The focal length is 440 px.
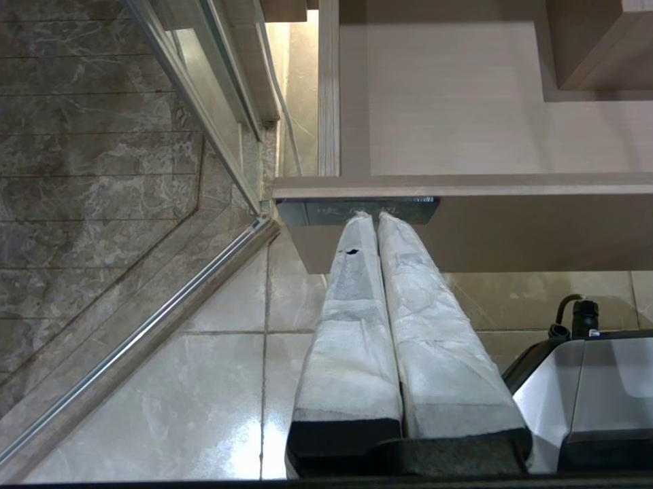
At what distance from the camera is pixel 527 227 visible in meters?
0.300

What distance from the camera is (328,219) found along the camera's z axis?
0.913 ft

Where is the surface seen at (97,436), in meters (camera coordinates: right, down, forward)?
(-0.342, 0.287, 0.659)

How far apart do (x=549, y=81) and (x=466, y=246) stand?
0.292m

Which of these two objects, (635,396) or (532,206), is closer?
(532,206)

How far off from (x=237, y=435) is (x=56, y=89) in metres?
0.679

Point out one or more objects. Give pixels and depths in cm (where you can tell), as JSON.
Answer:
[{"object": "small dark label", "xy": [356, 210]}, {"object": "floor", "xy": [173, 407], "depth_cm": 66.7}]

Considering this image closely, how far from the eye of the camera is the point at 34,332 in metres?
0.685

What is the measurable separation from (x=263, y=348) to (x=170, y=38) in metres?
0.469

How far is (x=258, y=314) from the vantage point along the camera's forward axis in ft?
2.304

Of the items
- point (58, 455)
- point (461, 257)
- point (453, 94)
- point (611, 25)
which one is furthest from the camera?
point (58, 455)

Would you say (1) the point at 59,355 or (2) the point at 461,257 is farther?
(1) the point at 59,355

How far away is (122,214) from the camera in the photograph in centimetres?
73.3

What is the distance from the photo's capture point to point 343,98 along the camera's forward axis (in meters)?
0.506

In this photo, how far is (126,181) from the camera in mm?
750

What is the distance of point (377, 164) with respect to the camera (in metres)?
0.485

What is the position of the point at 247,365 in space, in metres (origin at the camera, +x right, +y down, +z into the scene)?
(-0.123, 0.189, 0.681)

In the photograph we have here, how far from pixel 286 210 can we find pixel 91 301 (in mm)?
561
